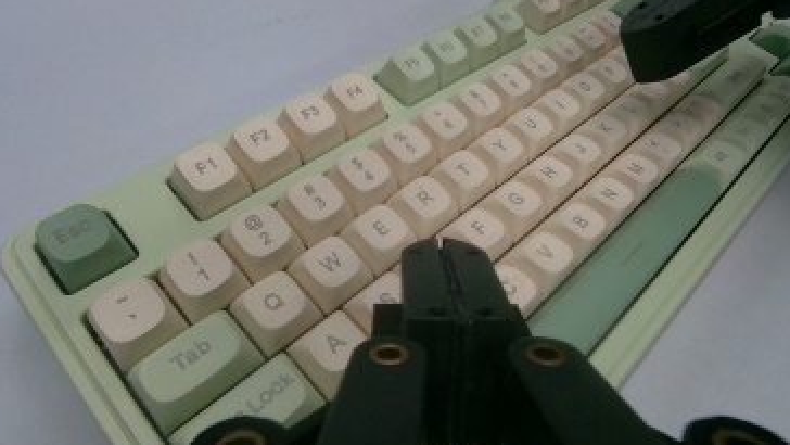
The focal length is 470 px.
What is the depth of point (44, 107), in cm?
19.7
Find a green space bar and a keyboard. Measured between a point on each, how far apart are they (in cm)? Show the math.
Green space bar: pixel (578, 315), depth ~ 13.3 cm
Keyboard: pixel (202, 276), depth ~ 12.1 cm
Offset across the image ~ 10.2 cm
Depth offset = 13.3 - 12.1 = 1.2 cm
Total distance = sqrt(offset across the image**2 + depth offset**2) = sqrt(10.2**2 + 1.2**2) = 10.3 cm
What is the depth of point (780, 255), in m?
0.19
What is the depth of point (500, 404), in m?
0.07
